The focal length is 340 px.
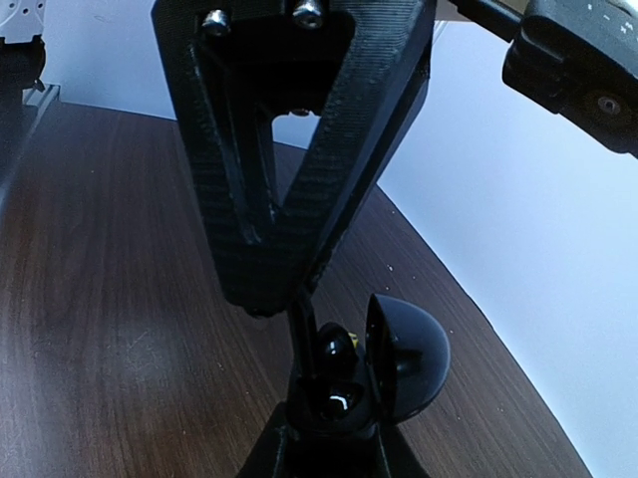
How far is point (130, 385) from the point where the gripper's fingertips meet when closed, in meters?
0.195

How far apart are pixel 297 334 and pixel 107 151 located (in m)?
0.453

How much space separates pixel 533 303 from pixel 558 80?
56.7cm

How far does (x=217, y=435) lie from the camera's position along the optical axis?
215mm

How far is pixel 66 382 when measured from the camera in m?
0.179

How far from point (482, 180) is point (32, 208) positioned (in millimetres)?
715

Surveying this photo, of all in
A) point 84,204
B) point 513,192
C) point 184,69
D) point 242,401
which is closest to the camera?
point 184,69

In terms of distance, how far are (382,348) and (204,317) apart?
0.820ft

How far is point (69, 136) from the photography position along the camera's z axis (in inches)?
14.61

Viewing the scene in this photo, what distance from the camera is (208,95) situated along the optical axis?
0.216ft

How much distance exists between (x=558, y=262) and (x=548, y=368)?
0.189m

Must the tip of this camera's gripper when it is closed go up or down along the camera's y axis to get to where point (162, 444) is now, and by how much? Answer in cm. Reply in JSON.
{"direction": "down", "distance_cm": 9.2}

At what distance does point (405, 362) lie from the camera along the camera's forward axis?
73mm

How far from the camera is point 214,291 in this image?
32.2 centimetres

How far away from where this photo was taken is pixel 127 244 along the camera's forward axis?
0.304 meters

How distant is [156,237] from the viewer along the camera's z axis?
1.092 ft

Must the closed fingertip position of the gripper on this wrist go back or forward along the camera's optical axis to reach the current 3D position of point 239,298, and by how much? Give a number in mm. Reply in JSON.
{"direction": "back", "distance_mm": 21}

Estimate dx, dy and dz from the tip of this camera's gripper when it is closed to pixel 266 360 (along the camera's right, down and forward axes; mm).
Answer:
(-54, 59, 199)

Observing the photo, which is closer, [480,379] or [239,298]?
[239,298]

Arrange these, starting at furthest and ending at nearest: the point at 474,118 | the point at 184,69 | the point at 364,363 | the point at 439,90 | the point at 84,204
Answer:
the point at 439,90, the point at 474,118, the point at 84,204, the point at 364,363, the point at 184,69

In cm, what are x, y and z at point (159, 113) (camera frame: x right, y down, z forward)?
(-30.7, -23.1, 55.1)

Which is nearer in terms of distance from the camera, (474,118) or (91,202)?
(91,202)

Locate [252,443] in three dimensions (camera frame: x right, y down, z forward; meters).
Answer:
(-0.055, 0.160, 0.223)

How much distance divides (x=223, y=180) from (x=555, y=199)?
0.608 metres

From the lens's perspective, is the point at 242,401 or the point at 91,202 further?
the point at 91,202

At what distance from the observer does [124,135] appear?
44.0 centimetres

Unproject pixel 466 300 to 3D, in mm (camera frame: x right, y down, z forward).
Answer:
(261, 117, 576)
